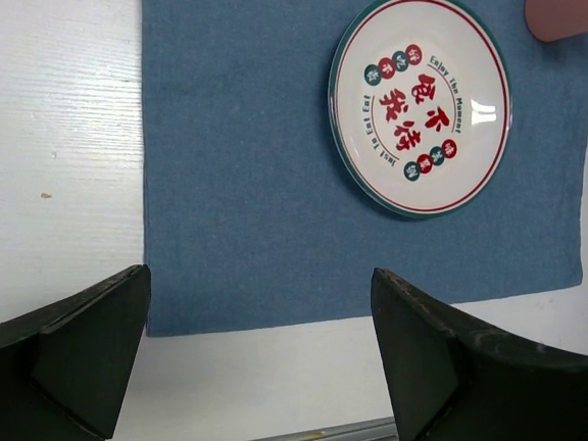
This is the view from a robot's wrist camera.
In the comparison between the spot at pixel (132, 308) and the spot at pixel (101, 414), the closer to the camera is the spot at pixel (101, 414).
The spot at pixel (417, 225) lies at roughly 39.3 cm from the camera.
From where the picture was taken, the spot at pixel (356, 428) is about 38.4 cm away.
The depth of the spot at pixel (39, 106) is 27.0 cm.
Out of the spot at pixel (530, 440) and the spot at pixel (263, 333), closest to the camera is the spot at pixel (530, 440).
